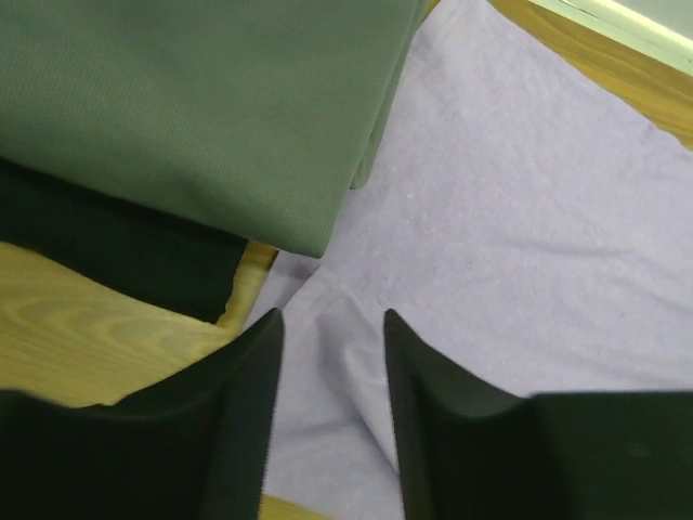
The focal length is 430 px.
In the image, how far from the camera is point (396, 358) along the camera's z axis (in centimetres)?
10.0

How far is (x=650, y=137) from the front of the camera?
0.34 metres

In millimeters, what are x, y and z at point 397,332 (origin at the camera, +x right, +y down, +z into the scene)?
(14, 19, 118)

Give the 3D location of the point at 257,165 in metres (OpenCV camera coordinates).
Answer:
(-0.036, -0.039, 0.165)

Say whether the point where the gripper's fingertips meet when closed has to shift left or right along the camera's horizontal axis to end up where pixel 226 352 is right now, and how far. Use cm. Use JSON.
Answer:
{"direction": "left", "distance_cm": 2.3}

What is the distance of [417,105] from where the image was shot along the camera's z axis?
11.42 inches

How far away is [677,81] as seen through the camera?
0.35 meters

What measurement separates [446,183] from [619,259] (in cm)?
14.6

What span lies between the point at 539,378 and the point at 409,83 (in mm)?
219

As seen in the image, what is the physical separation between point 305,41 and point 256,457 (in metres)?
0.15

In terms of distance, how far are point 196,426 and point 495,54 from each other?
33.5cm

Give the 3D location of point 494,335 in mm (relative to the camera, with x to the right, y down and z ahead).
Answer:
(95, 46, 278)

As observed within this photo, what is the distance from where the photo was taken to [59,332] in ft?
0.73

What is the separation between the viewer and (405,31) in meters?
0.19

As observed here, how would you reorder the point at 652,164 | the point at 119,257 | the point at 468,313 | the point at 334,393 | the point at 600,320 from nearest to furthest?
the point at 119,257 → the point at 334,393 → the point at 468,313 → the point at 600,320 → the point at 652,164

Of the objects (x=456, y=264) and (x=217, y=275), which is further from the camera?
(x=456, y=264)

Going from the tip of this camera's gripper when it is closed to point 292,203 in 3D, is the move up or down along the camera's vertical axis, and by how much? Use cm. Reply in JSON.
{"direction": "up", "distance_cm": 4.4}

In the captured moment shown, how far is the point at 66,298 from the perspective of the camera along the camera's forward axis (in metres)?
0.23

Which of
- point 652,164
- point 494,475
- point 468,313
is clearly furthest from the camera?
point 652,164

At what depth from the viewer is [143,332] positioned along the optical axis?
232 mm

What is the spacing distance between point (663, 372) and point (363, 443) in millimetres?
228

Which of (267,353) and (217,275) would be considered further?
(217,275)

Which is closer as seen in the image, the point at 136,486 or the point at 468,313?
the point at 136,486

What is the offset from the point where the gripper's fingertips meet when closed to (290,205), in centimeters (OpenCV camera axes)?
(-1.7, -4.3, 2.3)

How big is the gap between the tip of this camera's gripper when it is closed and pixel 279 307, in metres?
0.11

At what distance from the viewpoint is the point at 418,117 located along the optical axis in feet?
0.95

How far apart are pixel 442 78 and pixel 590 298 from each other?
7.42 inches
